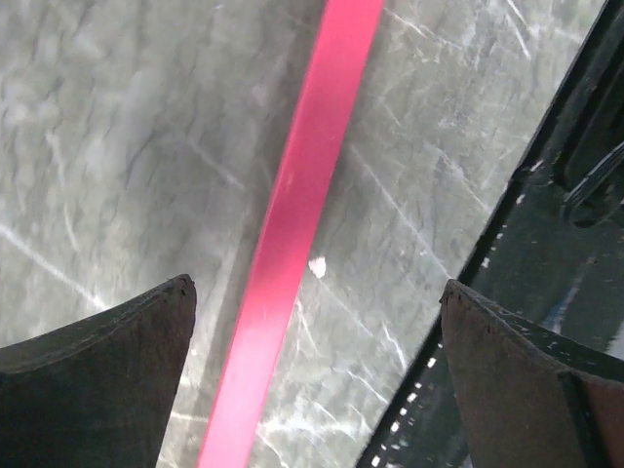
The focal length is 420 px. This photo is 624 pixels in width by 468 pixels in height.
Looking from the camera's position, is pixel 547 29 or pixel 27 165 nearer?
pixel 27 165

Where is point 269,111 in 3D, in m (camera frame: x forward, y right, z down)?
(0.180, -0.018, -0.052)

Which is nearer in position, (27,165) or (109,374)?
(109,374)

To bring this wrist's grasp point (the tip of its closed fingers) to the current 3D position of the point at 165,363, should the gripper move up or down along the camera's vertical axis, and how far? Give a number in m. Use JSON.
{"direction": "down", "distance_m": 0.019}

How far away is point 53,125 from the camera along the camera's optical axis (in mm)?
163

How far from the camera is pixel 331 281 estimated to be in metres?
0.203

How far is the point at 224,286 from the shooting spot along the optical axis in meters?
0.192

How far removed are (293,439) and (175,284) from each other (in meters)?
0.127

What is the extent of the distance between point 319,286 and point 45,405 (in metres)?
0.137

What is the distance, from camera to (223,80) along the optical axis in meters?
0.173

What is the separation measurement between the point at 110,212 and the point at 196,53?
0.237ft

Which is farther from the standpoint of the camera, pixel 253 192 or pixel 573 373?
pixel 253 192

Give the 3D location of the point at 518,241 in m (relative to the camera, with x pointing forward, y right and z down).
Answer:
(0.221, 0.112, 0.004)

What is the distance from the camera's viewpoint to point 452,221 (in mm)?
211

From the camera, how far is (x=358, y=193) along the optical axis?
7.73 inches

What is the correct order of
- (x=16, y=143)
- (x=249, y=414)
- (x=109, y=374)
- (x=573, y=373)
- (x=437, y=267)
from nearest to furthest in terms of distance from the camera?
(x=573, y=373), (x=109, y=374), (x=16, y=143), (x=249, y=414), (x=437, y=267)

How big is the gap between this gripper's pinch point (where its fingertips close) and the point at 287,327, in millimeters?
44

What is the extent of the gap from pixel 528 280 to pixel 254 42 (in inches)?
7.33

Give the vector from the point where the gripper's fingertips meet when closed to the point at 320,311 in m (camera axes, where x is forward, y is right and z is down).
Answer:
(0.055, 0.002, 0.019)

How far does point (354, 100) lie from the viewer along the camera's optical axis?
0.169m

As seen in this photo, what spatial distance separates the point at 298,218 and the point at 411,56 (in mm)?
91

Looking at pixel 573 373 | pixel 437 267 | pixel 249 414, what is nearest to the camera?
pixel 573 373

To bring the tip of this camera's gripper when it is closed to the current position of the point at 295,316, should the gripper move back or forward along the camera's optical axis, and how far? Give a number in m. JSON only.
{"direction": "forward", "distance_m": 0.053}

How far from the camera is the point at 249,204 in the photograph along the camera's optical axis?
0.186 metres

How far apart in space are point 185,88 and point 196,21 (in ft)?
0.084

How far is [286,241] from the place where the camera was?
0.176 metres

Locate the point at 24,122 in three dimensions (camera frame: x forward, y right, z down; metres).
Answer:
(0.161, -0.106, -0.041)
